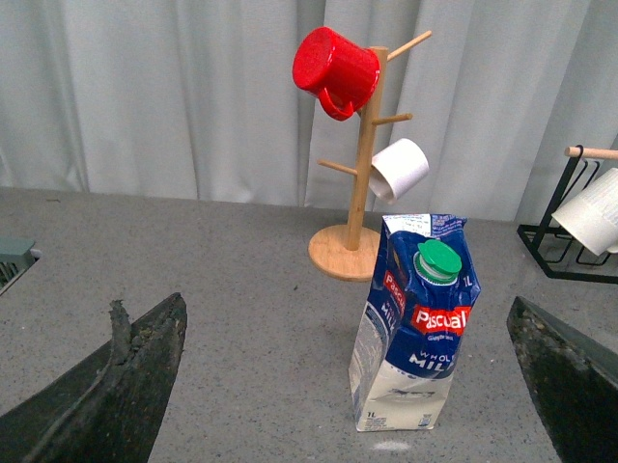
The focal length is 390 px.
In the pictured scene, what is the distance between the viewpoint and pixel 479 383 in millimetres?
414

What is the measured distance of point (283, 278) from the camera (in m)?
0.539

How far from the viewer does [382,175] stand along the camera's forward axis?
50.1 centimetres

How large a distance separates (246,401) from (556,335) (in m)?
0.348

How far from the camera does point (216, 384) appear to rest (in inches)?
15.48

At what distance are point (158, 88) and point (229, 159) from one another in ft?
0.511

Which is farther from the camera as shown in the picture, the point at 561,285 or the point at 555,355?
the point at 561,285

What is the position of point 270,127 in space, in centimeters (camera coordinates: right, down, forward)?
(-6.1, -18.0, 63.1)

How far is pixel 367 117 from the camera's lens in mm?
465

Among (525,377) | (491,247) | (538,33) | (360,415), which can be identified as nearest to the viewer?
(525,377)

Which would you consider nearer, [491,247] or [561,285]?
[561,285]

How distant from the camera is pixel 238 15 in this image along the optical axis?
549 mm

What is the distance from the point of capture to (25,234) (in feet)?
1.929

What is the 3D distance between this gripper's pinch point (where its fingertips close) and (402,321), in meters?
0.188

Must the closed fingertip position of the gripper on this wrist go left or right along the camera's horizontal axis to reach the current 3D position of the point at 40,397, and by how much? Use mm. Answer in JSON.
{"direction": "left", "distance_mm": 54}

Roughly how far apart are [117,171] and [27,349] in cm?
36.8

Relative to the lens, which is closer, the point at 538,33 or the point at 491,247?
the point at 538,33

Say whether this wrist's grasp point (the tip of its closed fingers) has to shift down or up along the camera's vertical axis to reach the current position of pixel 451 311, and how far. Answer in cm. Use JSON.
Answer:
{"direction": "down", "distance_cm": 3.2}

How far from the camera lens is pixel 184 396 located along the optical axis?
379 mm

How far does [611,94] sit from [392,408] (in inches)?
24.06

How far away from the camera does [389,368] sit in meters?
0.299

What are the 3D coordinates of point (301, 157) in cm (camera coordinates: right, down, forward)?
(-1.1, -13.7, 66.5)

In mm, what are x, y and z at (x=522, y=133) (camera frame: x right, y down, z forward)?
(352, -171, 628)

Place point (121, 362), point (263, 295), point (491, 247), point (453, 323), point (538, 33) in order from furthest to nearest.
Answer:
point (491, 247) → point (538, 33) → point (263, 295) → point (453, 323) → point (121, 362)

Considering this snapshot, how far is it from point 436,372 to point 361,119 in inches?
12.20

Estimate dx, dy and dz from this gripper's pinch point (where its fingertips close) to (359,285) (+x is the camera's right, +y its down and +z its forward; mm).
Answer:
(61, 49, 433)

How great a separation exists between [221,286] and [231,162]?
0.254 m
